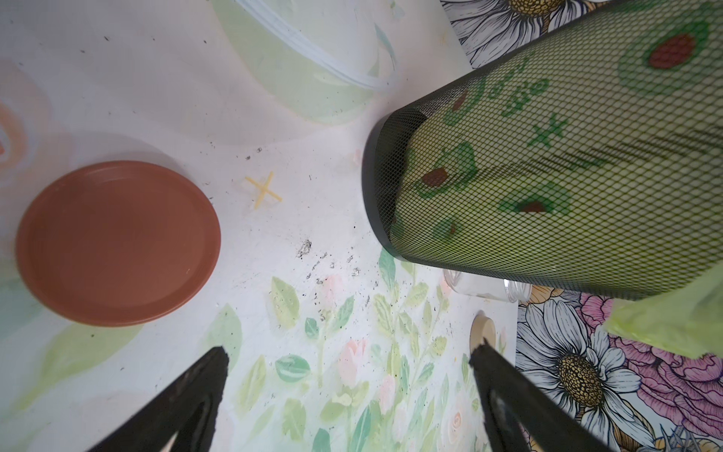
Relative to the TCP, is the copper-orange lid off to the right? Nope.
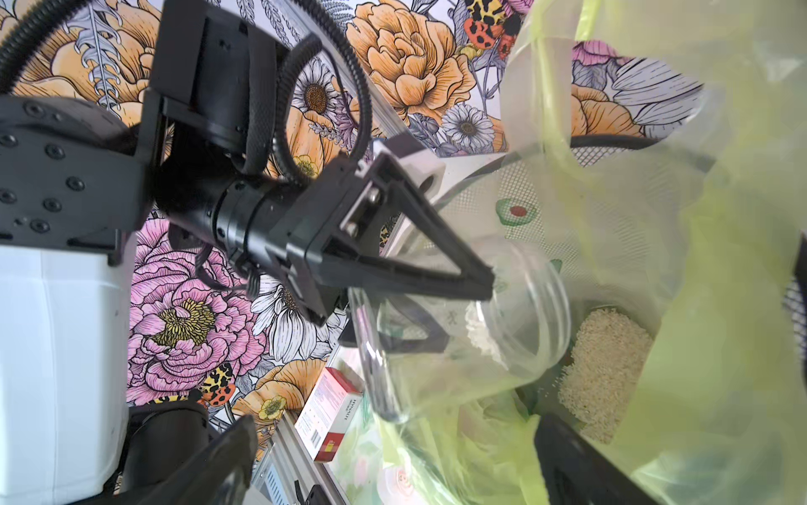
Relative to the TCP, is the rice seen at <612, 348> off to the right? Yep.
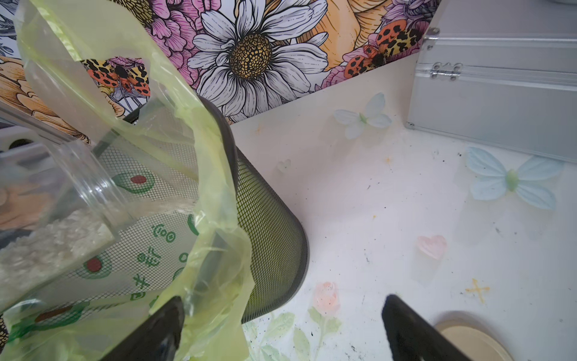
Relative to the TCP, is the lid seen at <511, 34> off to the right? Yep.
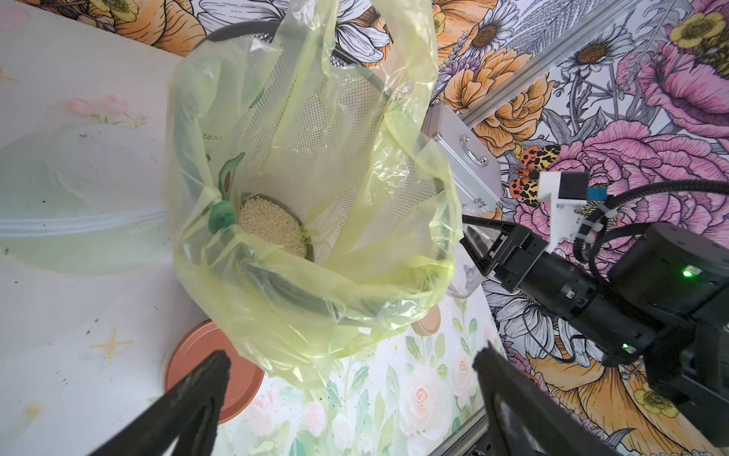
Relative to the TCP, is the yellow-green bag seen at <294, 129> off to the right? Nope.
